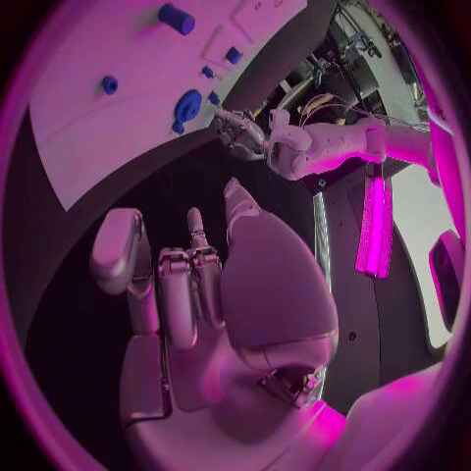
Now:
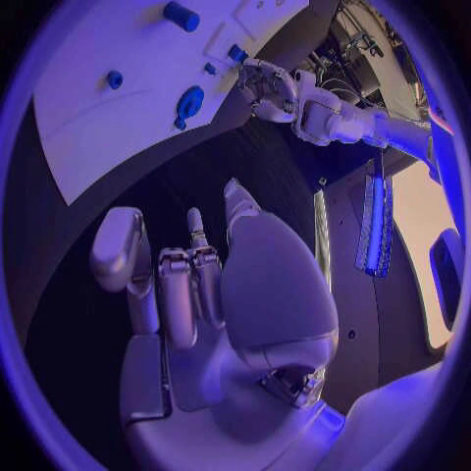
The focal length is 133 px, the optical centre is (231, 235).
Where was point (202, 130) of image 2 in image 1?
[201, 134]
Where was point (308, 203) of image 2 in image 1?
[308, 204]
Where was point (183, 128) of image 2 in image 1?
[181, 131]
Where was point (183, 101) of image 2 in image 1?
[181, 105]
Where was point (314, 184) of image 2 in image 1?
[314, 186]
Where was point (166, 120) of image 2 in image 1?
[163, 124]
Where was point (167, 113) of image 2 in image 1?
[164, 117]
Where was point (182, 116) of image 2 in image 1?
[179, 120]
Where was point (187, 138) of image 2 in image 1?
[186, 142]
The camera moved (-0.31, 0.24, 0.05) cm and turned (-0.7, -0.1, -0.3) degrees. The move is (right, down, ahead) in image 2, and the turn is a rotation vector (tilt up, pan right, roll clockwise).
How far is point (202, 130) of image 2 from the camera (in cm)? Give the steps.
In image 1: (201, 134)
Lens distortion: too large to triangulate
Depth ≈ 40.3 cm
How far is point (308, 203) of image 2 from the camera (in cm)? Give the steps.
In image 1: (308, 204)
Lens distortion: too large to triangulate
Depth ≈ 208.9 cm
